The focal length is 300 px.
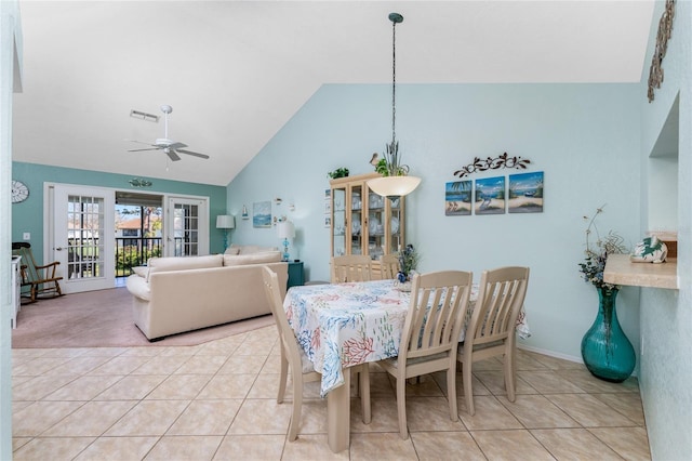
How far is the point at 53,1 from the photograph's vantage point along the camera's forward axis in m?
2.70

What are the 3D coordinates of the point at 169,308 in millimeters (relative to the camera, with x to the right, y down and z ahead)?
(-1850, 821, 3119)

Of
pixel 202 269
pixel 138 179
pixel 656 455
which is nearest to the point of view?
pixel 656 455

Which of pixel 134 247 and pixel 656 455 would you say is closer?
pixel 656 455

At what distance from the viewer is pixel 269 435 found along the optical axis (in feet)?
5.63

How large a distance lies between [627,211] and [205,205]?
7.40 m

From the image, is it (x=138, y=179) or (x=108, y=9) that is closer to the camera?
(x=108, y=9)

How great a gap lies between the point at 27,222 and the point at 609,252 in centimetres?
790

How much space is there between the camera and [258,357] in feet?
8.98

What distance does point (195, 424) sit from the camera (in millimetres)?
1802

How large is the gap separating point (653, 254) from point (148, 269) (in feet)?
12.8

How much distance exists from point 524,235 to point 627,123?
1164 millimetres

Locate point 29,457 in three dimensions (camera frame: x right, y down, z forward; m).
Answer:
(-1.63, 1.17, 1.53)

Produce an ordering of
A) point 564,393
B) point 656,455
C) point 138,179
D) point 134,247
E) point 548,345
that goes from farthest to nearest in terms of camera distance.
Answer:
point 134,247
point 138,179
point 548,345
point 564,393
point 656,455

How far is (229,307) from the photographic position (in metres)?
3.58

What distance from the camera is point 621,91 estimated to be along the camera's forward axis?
2.43 meters

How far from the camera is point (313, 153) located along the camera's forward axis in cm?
517

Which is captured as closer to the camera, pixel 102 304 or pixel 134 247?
pixel 102 304

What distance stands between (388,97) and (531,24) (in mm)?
2021

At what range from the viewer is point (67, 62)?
355 cm

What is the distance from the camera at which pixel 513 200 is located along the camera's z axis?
294 centimetres

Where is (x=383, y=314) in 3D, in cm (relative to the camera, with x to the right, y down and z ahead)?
(21, 47, 166)

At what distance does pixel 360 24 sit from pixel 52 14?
296 centimetres
